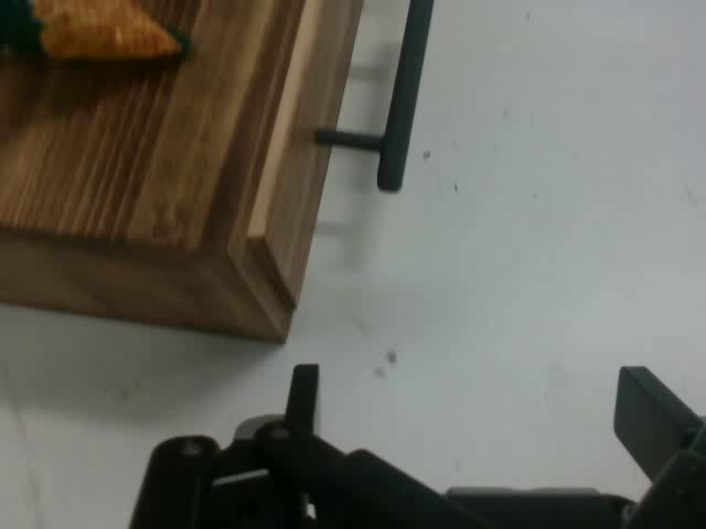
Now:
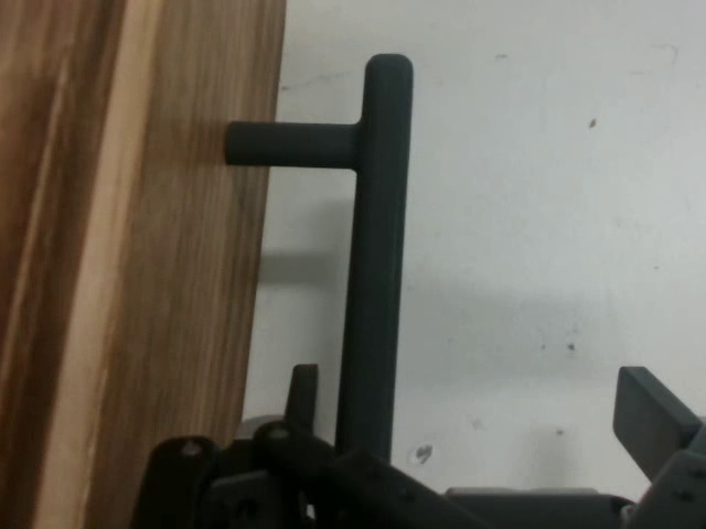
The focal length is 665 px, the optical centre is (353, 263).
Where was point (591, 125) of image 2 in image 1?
[528, 17]
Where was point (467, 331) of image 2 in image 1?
[454, 104]
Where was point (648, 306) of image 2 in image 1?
[546, 97]
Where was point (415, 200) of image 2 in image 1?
[433, 45]
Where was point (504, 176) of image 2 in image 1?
[481, 37]
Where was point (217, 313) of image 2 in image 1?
[338, 52]
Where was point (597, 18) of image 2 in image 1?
out of view
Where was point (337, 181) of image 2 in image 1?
[392, 34]
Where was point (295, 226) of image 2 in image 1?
[368, 53]
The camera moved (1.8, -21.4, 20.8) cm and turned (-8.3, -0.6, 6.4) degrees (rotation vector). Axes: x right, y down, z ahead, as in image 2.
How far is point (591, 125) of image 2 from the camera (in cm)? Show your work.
Match in image 1: (528, 17)
Lens distortion: small
With the camera's turn undone = (528, 17) rotated by (8.3, 0.6, -6.4) degrees = (512, -121)
Disparity in y = -121 - 125 = -246 px
Pixels from centre = -121 - 263 = -384 px
Depth = (focal length * move down - pixels from centre * move ahead) / disparity = (665 * (-21.4) - (-384) * 20.8) / (-246) = (-14231 - (-7987.2)) / (-246) = -6243.8 / (-246) = 25.4 cm
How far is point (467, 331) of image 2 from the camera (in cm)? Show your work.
Match in image 1: (454, 104)
Lens distortion: small
With the camera's turn undone = (454, 104) rotated by (8.3, 0.6, -6.4) degrees = (441, -14)
Disparity in y = -14 - 331 = -345 px
Pixels from centre = -14 - 263 = -277 px
Depth = (focal length * move down - pixels from centre * move ahead) / disparity = (665 * (-21.4) - (-277) * 20.8) / (-345) = (-14231 - (-5761.6)) / (-345) = -8469.4 / (-345) = 24.5 cm
